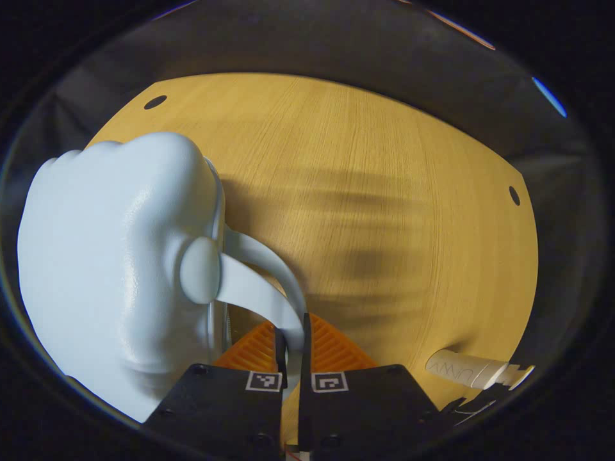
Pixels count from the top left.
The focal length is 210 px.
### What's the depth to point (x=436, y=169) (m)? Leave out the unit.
0.282

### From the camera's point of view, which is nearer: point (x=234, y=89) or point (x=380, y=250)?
point (x=380, y=250)

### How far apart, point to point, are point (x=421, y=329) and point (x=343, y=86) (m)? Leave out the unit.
0.523

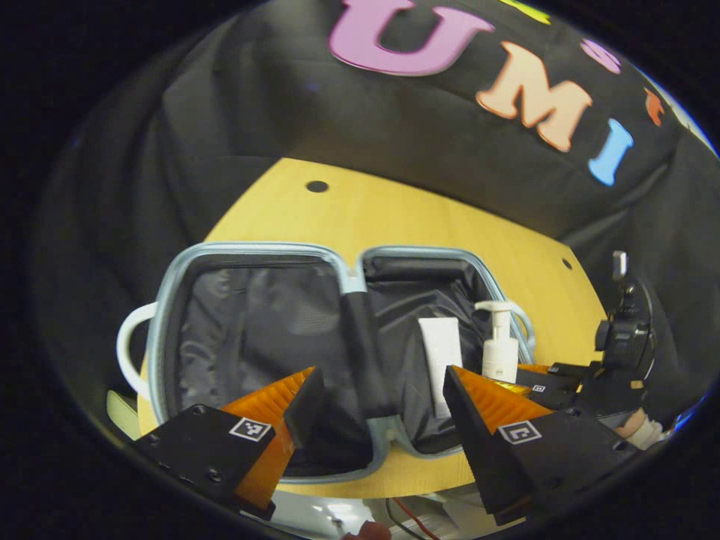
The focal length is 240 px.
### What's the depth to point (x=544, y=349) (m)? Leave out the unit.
0.358

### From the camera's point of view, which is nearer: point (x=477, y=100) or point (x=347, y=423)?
point (x=347, y=423)

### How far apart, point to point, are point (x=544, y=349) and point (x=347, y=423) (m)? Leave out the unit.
0.420

